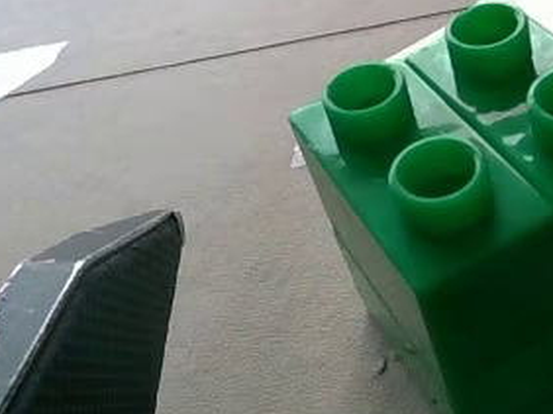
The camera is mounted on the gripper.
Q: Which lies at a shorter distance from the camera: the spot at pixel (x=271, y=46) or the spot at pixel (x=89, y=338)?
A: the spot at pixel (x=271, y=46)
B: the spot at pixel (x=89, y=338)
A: B: the spot at pixel (x=89, y=338)
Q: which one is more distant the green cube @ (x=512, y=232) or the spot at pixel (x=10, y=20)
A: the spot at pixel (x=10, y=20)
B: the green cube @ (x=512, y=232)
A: A: the spot at pixel (x=10, y=20)
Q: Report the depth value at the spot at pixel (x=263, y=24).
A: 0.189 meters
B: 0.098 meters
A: A: 0.189 meters
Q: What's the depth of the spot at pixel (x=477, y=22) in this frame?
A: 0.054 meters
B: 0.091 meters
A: B: 0.091 meters
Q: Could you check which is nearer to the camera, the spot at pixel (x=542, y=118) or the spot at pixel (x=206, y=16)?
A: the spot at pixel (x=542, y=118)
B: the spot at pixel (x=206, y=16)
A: A: the spot at pixel (x=542, y=118)
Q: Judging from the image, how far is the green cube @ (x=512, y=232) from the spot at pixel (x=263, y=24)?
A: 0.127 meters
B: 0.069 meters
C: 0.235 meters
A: A: 0.127 meters
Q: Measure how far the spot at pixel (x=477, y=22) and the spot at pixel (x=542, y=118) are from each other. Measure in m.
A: 0.020 meters
